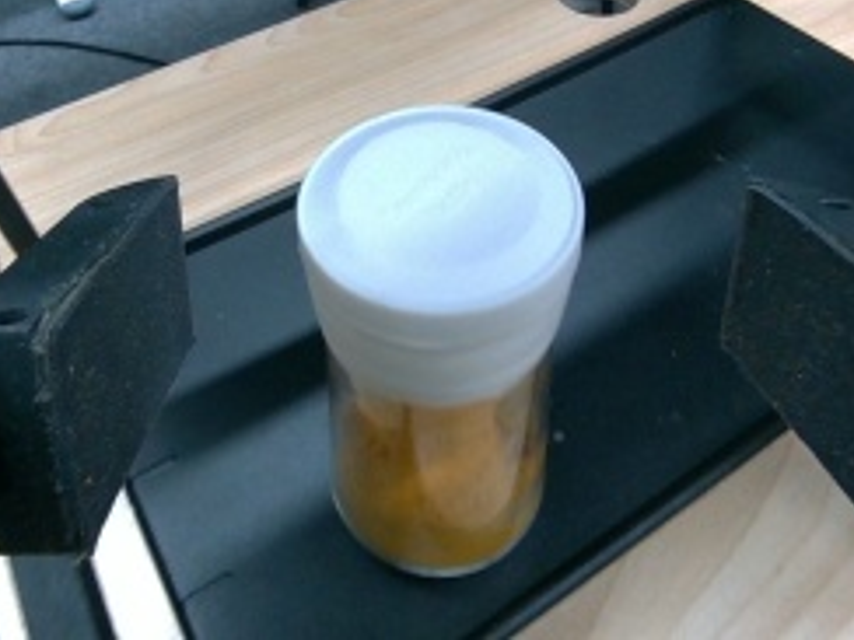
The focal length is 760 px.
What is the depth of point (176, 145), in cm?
39.0
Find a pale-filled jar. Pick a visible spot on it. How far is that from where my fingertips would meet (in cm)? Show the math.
Where the fingertips would meet: pixel (466, 234), depth ≈ 11.2 cm
Pale-filled jar: pixel (442, 197), depth ≈ 14.9 cm
Forward = object depth - fingertip depth = 14.9 - 11.2 = 3.7 cm
Right of the fingertips ≈ -0.1 cm
Down from the fingertips ≈ -0.7 cm
Total distance = √(forward² + right² + down²) = √(3.7² + (-0.1)² + (-0.7)²) = 3.8 cm
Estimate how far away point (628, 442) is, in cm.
25.9
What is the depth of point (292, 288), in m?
0.31
